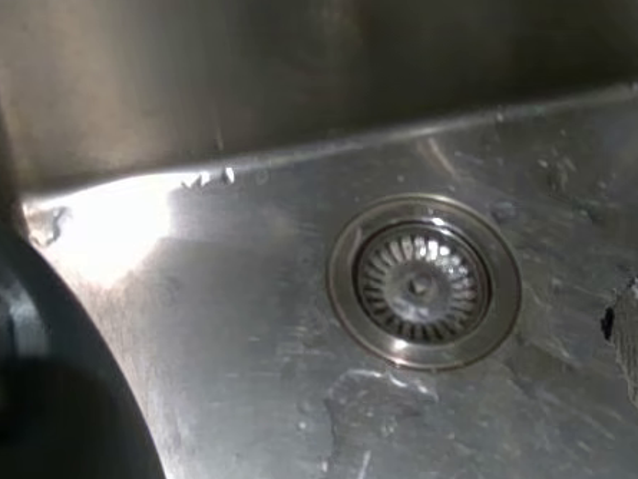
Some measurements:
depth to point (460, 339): 564 mm
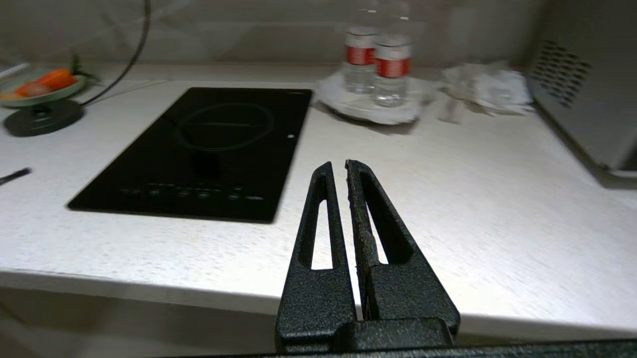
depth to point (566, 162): 515 mm
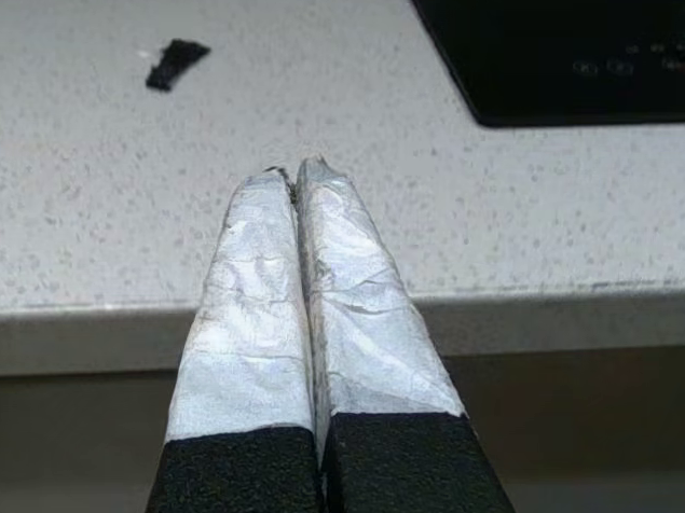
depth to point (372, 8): 425 mm
